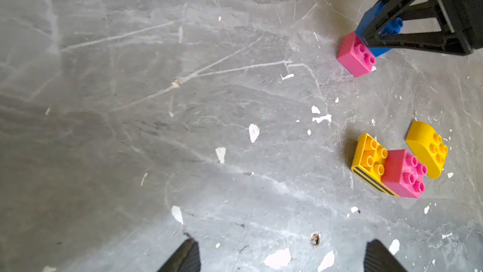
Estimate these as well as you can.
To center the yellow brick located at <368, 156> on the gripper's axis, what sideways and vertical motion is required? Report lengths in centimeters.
Go 8.0cm right and 4.1cm down.

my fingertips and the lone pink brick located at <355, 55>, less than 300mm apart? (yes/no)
Yes

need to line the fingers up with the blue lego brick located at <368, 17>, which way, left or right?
Right.

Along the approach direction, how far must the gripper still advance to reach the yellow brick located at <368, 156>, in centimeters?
11.5cm forward.

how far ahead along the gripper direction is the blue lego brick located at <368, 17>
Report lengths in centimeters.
17.3cm more.

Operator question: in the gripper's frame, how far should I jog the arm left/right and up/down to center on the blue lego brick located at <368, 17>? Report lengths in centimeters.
You'd move 8.2cm right and 6.1cm up.

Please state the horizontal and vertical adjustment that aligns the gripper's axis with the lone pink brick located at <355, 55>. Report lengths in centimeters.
It's 7.4cm right and 2.8cm up.

